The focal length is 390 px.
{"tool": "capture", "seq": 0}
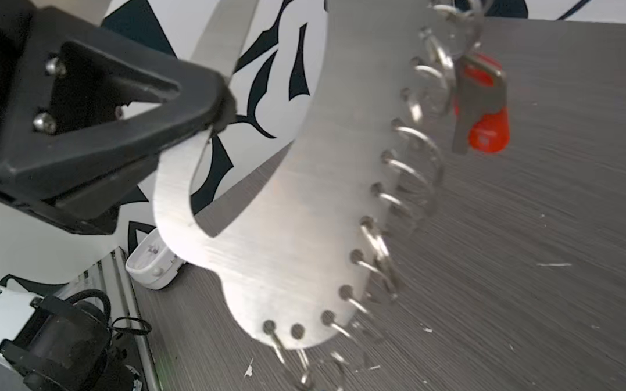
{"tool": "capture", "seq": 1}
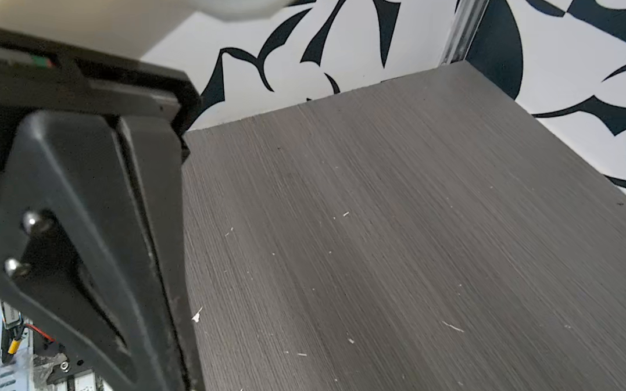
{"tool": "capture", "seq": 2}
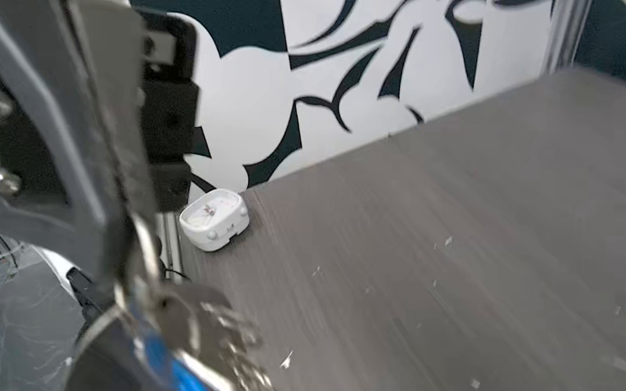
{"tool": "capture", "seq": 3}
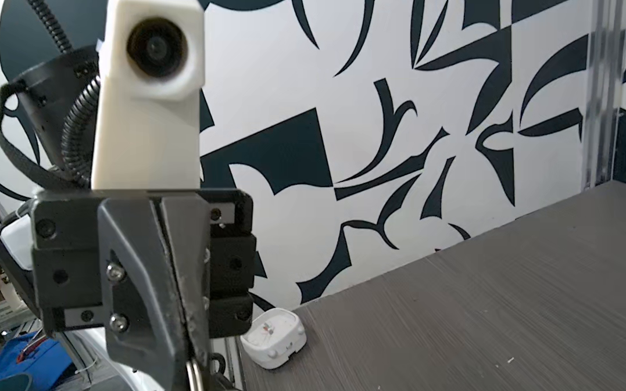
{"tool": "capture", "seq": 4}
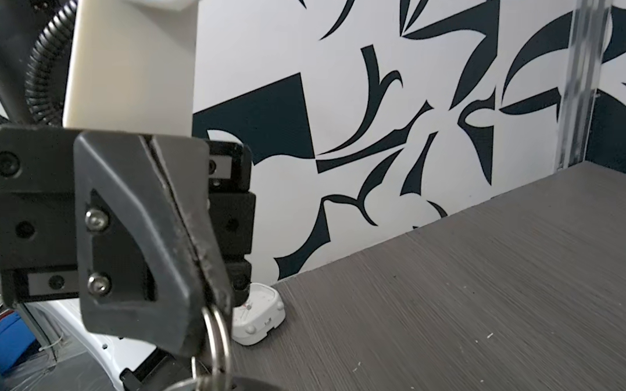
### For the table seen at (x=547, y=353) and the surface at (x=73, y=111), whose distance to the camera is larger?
table seen at (x=547, y=353)

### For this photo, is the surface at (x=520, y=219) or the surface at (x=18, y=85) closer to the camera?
surface at (x=18, y=85)

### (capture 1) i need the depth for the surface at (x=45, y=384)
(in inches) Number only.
13.6

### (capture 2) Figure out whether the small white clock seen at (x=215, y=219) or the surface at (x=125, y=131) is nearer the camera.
surface at (x=125, y=131)

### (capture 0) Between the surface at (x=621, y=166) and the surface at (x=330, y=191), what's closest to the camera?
surface at (x=330, y=191)

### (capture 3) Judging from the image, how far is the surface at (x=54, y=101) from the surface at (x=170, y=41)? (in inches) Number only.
4.1

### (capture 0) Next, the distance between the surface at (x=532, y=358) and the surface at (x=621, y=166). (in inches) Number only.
8.4

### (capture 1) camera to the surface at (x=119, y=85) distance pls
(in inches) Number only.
4.6

